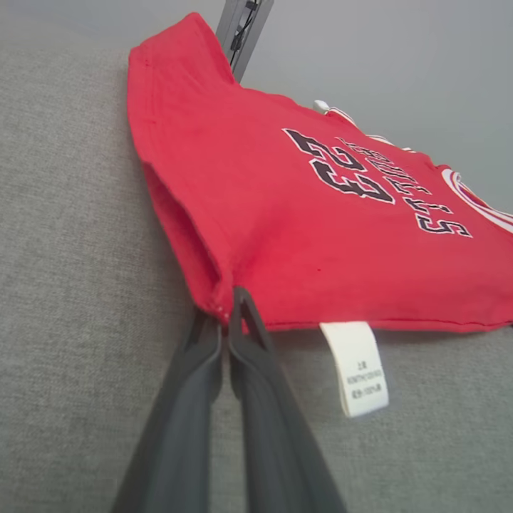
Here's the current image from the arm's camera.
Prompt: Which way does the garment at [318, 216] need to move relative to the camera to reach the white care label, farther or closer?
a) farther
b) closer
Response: b

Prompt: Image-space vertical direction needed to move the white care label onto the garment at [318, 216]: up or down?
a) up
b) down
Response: a

